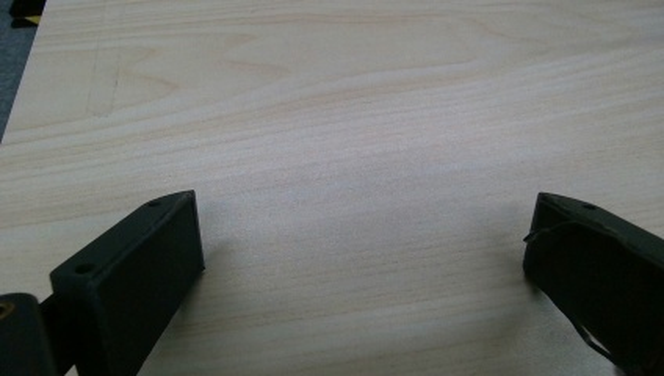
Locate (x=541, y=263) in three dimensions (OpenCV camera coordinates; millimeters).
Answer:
(48, 17, 78)

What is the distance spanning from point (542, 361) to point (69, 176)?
6.13 inches

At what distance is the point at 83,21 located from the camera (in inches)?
5.83

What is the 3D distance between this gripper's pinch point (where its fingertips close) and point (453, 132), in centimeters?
4.4

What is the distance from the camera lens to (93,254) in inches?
2.36

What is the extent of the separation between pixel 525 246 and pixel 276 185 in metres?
0.080

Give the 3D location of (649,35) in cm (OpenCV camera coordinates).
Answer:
(13.1, -6.3, 14.0)

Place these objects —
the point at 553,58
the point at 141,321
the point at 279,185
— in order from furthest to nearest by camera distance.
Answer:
1. the point at 553,58
2. the point at 279,185
3. the point at 141,321

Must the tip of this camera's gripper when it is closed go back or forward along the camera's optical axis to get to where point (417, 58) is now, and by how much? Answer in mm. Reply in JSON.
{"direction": "forward", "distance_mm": 23}

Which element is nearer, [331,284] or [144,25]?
[331,284]

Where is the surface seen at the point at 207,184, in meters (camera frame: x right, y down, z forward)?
(-0.041, -0.001, 0.113)

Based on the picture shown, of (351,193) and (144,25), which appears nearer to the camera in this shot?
(351,193)

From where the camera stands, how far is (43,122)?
0.124 meters

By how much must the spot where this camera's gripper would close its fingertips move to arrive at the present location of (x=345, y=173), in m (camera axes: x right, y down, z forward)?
(-0.005, -0.013, 0.001)

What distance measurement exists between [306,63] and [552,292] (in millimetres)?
112

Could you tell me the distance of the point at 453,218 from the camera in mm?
107

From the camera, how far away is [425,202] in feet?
0.358

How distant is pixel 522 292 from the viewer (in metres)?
0.097

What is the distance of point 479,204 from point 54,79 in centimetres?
16.7

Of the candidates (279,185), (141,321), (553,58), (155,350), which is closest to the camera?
(141,321)

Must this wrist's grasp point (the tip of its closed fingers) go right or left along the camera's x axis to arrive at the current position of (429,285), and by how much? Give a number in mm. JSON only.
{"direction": "right", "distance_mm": 19}

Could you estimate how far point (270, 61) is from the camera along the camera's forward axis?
0.136 m

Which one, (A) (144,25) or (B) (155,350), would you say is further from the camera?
(A) (144,25)

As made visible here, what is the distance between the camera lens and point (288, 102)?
0.127 meters

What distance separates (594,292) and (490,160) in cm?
5.9

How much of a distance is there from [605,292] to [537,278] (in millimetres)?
34

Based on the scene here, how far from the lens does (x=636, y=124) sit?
4.75 inches
